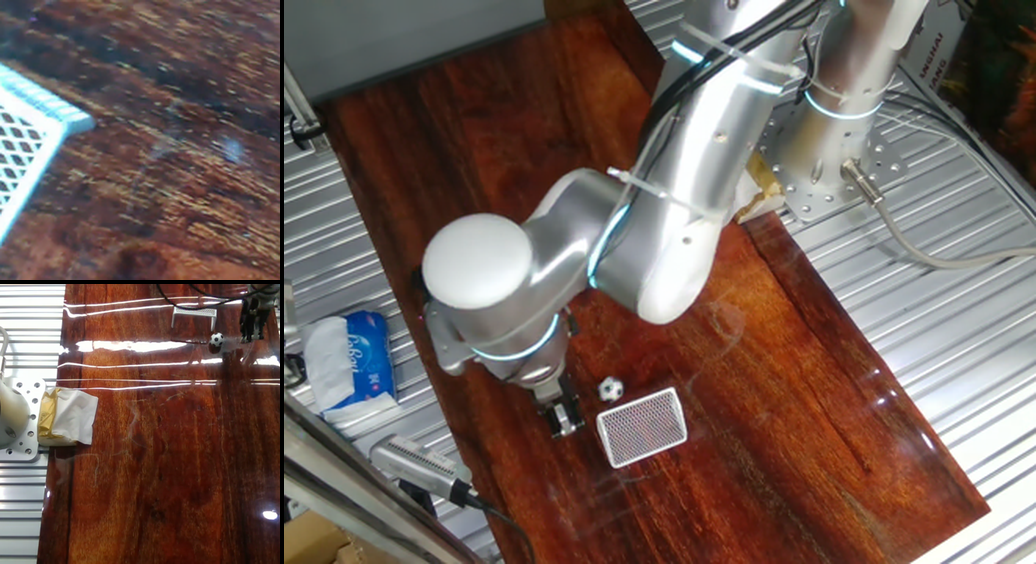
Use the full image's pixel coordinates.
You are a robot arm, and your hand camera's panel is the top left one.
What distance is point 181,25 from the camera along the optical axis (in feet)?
0.892

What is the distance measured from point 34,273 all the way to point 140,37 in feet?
0.356

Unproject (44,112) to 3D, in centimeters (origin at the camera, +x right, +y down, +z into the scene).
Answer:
(-3.1, -0.9, 21.7)

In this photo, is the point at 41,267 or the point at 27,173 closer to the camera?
the point at 27,173

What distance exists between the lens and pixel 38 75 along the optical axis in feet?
0.912

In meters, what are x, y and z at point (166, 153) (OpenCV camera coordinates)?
(0.011, 0.005, 0.274)

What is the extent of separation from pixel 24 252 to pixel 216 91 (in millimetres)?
105

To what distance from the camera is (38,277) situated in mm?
281

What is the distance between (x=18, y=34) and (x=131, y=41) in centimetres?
4.6

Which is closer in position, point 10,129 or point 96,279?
point 10,129

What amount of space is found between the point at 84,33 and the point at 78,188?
64 mm

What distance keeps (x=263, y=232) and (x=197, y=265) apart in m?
0.031

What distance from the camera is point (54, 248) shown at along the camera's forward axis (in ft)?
0.918

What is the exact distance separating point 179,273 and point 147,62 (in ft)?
0.292

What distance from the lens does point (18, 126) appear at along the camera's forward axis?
214mm

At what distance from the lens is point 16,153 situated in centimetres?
21.2

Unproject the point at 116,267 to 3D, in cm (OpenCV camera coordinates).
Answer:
(-1.0, 5.4, 27.8)

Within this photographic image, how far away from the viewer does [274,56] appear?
26.9cm

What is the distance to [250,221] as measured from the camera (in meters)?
0.272

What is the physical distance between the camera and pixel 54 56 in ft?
0.908
